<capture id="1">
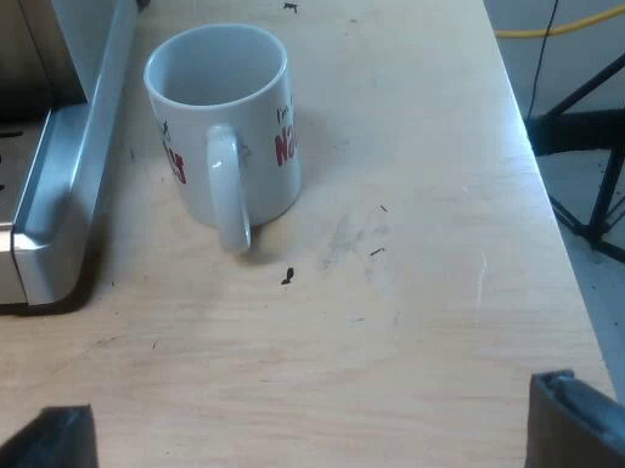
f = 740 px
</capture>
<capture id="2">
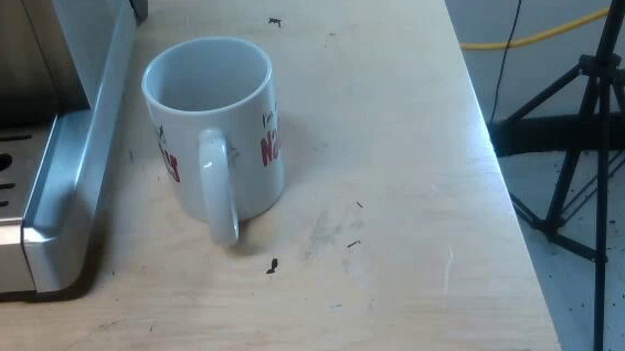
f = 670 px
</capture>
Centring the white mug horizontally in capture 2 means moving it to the right.
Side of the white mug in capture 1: left.
